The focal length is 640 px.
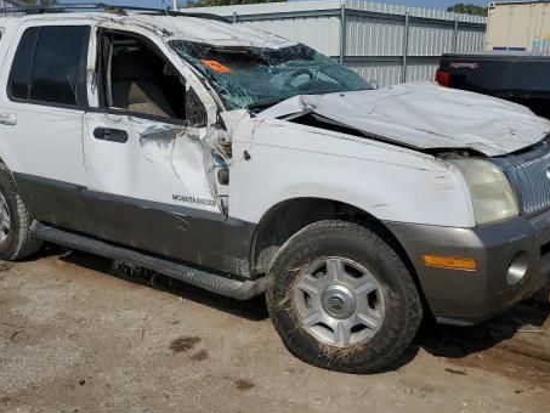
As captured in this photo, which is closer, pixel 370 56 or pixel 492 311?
pixel 492 311

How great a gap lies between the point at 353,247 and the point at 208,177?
38.9 inches

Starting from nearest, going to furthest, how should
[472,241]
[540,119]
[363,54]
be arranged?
1. [472,241]
2. [540,119]
3. [363,54]

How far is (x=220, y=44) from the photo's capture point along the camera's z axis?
4079mm

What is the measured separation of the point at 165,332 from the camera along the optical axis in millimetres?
3986

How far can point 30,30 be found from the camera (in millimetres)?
4698

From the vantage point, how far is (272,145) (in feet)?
11.1

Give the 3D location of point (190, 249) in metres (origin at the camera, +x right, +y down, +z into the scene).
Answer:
(-0.51, 0.26, 3.86)

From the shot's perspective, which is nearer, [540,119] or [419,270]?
[419,270]

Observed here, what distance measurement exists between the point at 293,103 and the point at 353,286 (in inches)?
41.5

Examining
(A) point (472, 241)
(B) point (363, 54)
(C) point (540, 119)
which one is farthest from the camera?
(B) point (363, 54)

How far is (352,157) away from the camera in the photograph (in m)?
3.13

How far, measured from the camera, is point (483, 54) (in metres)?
8.24

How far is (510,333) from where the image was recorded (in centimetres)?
394

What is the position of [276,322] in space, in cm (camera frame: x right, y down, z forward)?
(1, 65, 356)

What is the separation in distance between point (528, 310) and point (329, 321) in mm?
1643

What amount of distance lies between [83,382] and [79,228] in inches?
55.6

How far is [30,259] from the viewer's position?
17.4 feet

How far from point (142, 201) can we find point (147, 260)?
1.32 ft

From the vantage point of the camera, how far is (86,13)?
14.4 feet

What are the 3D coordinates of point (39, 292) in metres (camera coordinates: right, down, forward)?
(-1.73, 0.63, 4.66)

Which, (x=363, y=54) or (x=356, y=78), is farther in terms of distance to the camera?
(x=363, y=54)

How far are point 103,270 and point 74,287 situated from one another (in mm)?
382
